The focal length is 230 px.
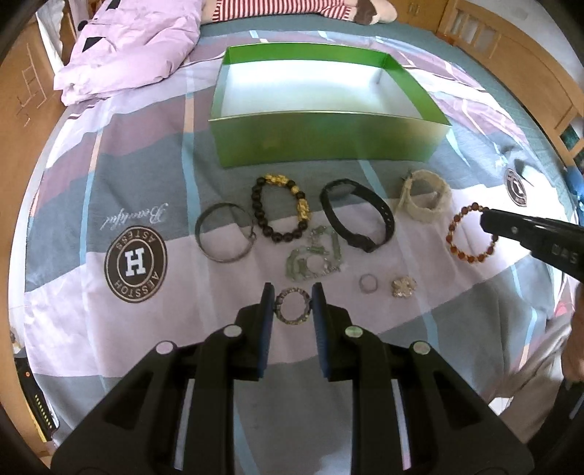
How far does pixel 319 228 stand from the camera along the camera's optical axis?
21.5 centimetres

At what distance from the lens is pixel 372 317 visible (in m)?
0.18

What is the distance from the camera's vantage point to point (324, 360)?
69mm

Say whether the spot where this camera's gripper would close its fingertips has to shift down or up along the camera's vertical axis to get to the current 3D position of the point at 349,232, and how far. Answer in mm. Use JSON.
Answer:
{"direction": "up", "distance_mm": 34}

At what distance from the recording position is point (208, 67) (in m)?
0.34

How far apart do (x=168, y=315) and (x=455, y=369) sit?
29.8 centimetres

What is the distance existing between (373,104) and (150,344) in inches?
17.02

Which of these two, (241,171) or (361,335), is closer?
(361,335)

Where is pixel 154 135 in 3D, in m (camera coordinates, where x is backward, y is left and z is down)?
(-0.259, 0.201, -0.141)

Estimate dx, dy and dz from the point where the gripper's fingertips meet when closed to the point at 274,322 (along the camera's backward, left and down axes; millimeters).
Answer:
(-48, 15, 41)

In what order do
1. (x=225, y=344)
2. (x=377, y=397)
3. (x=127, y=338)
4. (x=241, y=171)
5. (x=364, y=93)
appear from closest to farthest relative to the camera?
(x=377, y=397) → (x=225, y=344) → (x=127, y=338) → (x=241, y=171) → (x=364, y=93)

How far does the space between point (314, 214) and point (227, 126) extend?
11.9 centimetres

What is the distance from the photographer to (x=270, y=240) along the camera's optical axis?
207 millimetres

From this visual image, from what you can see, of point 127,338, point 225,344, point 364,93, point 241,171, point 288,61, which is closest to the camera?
point 225,344

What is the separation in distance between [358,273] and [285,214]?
9.0 cm

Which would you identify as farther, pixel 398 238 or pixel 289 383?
pixel 398 238

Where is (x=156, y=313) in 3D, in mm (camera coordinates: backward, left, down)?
(-172, 127, 76)

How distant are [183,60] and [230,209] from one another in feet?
1.42

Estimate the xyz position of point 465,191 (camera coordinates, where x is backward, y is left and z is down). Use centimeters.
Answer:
(-24.8, -24.8, -5.9)

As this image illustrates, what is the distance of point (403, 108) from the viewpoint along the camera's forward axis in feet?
0.93

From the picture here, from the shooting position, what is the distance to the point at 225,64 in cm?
23.7

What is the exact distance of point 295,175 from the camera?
0.24 m

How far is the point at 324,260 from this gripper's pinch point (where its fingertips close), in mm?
79

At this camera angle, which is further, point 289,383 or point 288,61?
point 288,61

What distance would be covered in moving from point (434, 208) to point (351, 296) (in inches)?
5.34

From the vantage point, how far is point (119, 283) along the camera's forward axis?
0.578 ft

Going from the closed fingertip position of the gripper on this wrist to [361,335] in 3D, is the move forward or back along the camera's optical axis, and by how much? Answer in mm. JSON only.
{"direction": "back", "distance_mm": 58}
